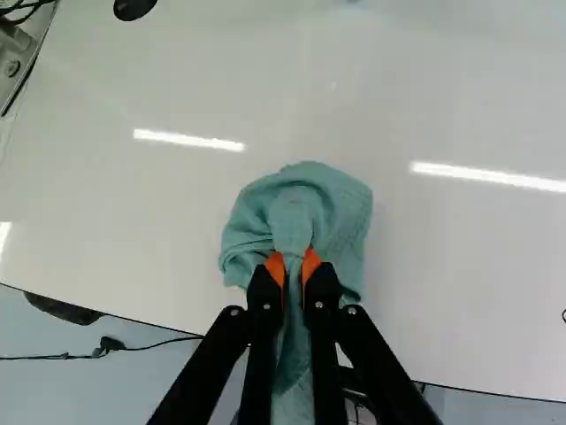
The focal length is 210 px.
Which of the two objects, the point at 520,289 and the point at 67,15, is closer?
the point at 520,289

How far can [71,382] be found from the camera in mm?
1074

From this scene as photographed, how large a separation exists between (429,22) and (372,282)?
353 mm

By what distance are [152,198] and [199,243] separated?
0.089 meters

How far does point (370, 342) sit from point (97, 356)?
1.574 m

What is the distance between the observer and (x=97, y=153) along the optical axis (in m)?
0.290

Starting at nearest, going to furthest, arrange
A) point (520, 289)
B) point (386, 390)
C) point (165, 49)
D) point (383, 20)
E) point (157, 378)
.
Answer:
point (386, 390)
point (520, 289)
point (383, 20)
point (165, 49)
point (157, 378)

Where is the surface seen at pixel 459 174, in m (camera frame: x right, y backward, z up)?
(0.199, -0.246, 0.054)

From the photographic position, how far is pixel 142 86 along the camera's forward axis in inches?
12.08

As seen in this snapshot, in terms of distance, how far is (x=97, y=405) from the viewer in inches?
41.01

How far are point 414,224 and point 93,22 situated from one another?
587 millimetres

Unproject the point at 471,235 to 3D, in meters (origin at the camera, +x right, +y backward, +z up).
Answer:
(0.206, -0.236, -0.018)

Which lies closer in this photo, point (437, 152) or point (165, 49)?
point (437, 152)

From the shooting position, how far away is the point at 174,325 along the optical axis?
0.244 m

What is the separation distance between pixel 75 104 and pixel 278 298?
0.430 meters

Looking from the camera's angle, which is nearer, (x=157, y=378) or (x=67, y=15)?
(x=67, y=15)

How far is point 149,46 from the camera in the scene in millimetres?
318

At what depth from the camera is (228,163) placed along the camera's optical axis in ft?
0.924

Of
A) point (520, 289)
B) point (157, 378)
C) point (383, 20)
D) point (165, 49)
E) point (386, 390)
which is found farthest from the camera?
point (157, 378)

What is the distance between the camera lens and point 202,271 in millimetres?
257

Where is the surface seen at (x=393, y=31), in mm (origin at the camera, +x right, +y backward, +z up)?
(139, -280, 257)

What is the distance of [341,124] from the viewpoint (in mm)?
272

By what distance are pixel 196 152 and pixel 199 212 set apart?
0.275ft
